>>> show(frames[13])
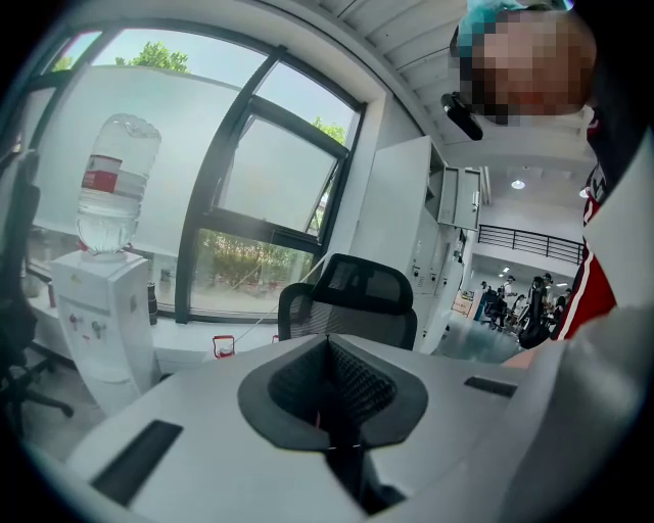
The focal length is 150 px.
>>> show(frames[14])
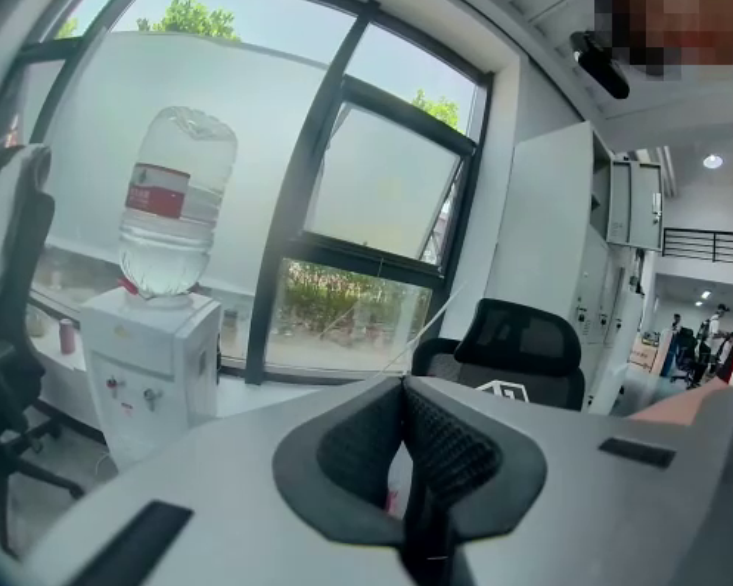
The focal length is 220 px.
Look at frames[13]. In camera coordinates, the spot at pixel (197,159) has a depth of 27.9 in.
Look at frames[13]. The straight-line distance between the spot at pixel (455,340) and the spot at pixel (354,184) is 124.2 in.
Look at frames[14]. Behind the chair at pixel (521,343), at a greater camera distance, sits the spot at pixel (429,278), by 30.7 in.
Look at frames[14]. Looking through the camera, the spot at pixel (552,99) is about 36.4 in away.
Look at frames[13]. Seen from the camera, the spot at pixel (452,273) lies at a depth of 51.6 in.
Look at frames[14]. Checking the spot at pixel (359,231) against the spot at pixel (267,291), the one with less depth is the spot at pixel (267,291).
